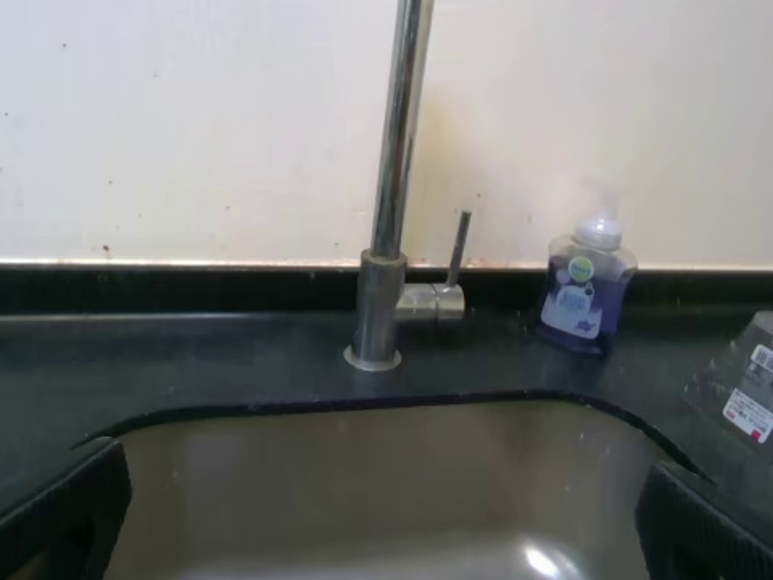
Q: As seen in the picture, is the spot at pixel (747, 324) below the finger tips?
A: no
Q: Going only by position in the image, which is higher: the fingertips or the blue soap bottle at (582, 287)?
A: the blue soap bottle at (582, 287)
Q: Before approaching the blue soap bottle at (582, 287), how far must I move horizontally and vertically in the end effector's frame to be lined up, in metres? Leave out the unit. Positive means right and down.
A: [+0.18, +0.15]
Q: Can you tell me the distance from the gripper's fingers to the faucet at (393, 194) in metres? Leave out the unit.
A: 0.31
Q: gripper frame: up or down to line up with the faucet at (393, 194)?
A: down
